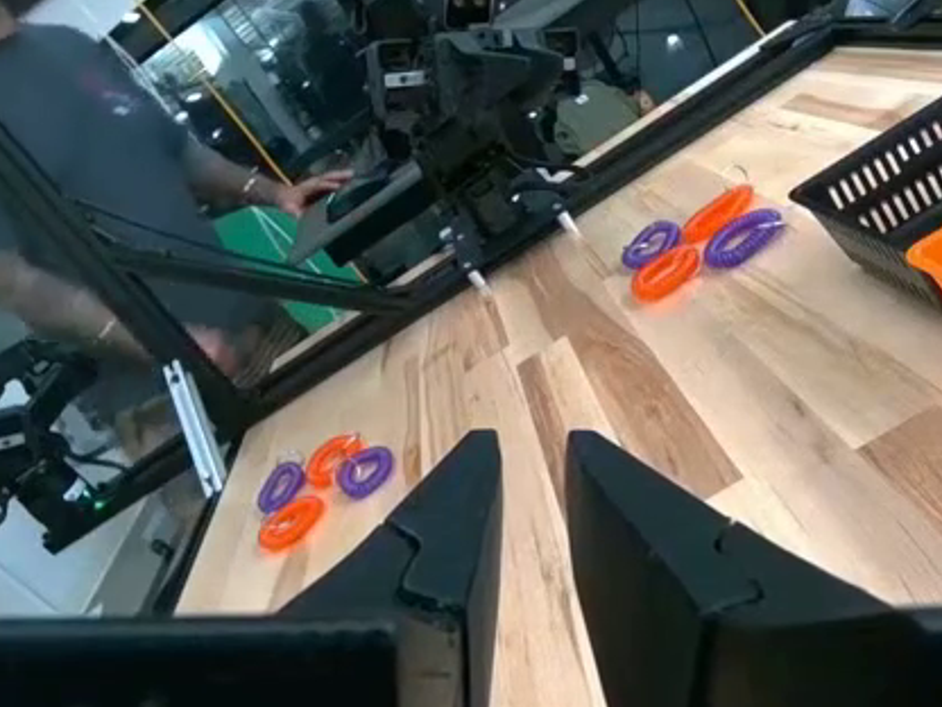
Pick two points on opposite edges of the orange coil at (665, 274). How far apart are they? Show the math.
Actual size ≈ 5.4 cm
Opposite edges: (634, 296), (698, 253)
Size in the image = sqrt((698 - 634)^2 + (296 - 253)^2) = 77 px
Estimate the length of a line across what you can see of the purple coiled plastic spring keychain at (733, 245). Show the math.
Actual size ≈ 5.7 cm
Opposite edges: (710, 264), (775, 211)
Size in the image = sqrt((775 - 710)^2 + (264 - 211)^2) = 84 px
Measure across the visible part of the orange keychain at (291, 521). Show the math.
Actual size ≈ 5.2 cm
Opposite edges: (265, 548), (316, 497)
Size in the image = sqrt((316 - 265)^2 + (548 - 497)^2) = 72 px
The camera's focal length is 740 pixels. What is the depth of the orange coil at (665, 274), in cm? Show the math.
Depth = focal length * actual size / size in the image = 740 * 5.4 / 77 = 51.9 cm
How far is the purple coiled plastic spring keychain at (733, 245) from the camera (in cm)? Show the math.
Depth = focal length * actual size / size in the image = 740 * 5.7 / 84 = 50.2 cm
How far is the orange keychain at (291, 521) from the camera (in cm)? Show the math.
Depth = focal length * actual size / size in the image = 740 * 5.2 / 72 = 53.4 cm
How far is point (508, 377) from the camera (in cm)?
54.8
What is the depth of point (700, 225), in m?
0.553
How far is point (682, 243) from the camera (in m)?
0.548
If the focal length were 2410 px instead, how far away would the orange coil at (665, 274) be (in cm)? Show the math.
Depth = focal length * actual size / size in the image = 2410 * 5.4 / 77 = 169.0 cm
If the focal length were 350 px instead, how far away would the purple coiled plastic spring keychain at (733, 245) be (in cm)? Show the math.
Depth = focal length * actual size / size in the image = 350 * 5.7 / 84 = 23.8 cm
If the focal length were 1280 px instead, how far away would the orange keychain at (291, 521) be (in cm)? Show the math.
Depth = focal length * actual size / size in the image = 1280 * 5.2 / 72 = 92.4 cm
